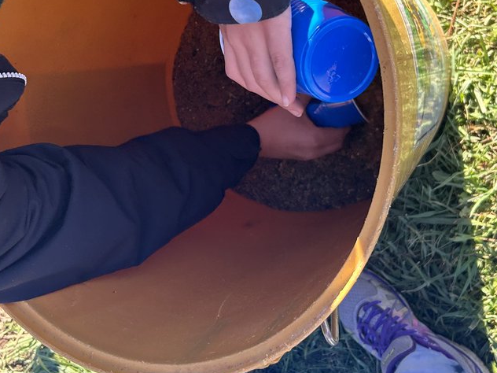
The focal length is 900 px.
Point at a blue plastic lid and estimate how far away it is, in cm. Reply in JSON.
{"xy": [340, 59], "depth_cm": 80.1}
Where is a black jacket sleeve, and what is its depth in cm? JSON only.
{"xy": [108, 204], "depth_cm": 81.4}
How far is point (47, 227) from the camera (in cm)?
79.4
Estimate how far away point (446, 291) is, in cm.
104.9
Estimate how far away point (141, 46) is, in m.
1.068
